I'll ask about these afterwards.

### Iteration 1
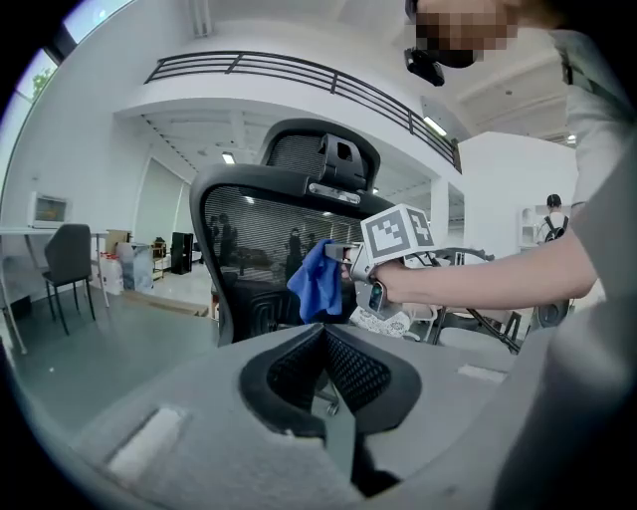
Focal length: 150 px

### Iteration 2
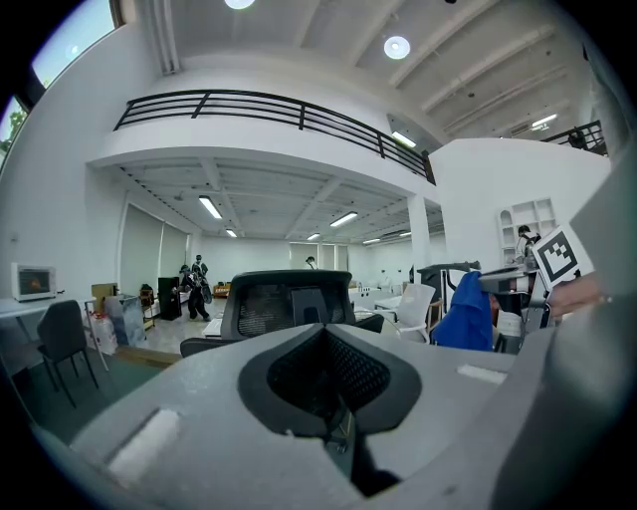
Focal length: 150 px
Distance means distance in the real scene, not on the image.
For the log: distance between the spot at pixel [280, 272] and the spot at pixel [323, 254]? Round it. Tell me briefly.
The distance is about 513 centimetres.
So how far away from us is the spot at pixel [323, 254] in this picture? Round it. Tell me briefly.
It's roughly 539 centimetres from the lens.
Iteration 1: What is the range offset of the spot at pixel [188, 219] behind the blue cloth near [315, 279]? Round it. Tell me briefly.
by 287 centimetres
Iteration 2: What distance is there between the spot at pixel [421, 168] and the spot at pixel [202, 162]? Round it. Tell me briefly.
Around 409 centimetres.
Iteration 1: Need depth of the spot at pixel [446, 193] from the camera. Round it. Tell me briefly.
209 centimetres.
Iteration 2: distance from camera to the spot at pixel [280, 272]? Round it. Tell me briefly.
Maybe 27 centimetres.
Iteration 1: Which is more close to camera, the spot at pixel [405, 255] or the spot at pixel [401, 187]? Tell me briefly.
The spot at pixel [405, 255], it seems.
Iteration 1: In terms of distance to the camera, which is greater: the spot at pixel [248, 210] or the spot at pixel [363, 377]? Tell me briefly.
The spot at pixel [248, 210] lies farther out.
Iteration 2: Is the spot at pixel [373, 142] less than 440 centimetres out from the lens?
yes
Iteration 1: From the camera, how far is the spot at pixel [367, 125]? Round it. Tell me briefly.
Looks like 154 centimetres.
